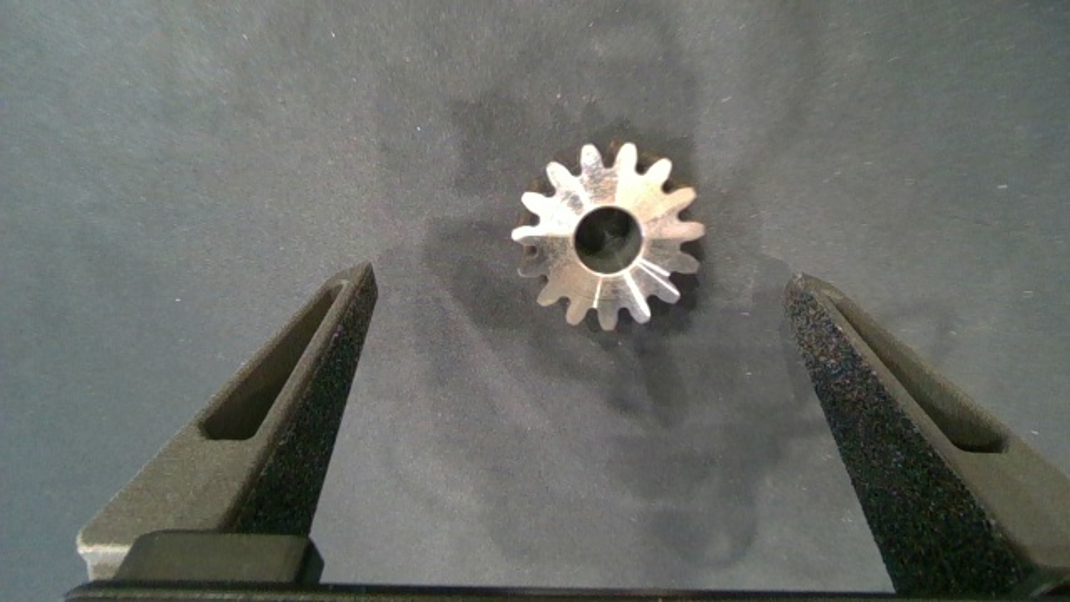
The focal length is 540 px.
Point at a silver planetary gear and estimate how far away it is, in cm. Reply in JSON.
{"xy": [604, 241], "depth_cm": 14.0}
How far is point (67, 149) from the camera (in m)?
0.14
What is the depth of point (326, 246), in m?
0.15
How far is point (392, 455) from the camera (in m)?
0.17
